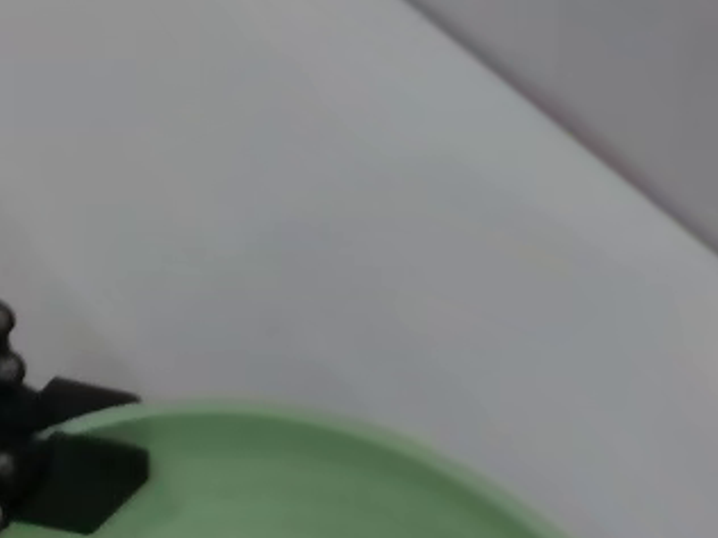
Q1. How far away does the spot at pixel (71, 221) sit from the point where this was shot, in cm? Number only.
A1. 48.9

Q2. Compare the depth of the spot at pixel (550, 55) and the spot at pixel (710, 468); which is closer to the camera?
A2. spot at pixel (710, 468)

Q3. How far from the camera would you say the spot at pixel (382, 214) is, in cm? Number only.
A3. 49.6

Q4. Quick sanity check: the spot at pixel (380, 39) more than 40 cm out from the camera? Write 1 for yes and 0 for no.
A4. 1

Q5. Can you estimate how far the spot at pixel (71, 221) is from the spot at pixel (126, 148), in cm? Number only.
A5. 4.0

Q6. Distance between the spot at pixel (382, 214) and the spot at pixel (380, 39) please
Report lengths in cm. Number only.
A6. 9.9

